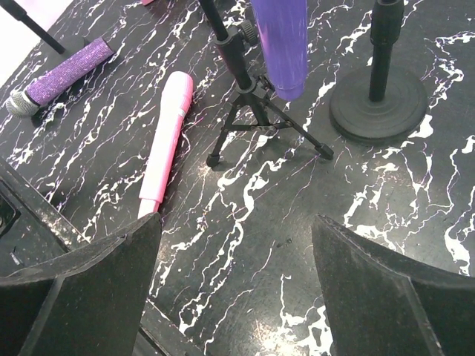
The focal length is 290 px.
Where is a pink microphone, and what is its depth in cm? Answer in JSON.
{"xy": [177, 94], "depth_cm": 42.9}
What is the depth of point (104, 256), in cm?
8.8
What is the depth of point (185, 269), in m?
0.365
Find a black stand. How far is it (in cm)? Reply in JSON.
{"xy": [253, 90], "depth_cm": 30.8}
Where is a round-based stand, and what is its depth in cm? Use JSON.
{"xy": [387, 122], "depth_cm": 33.0}
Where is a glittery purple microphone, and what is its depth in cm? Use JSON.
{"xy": [24, 104], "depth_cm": 56.4}
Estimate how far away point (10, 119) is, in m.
0.629
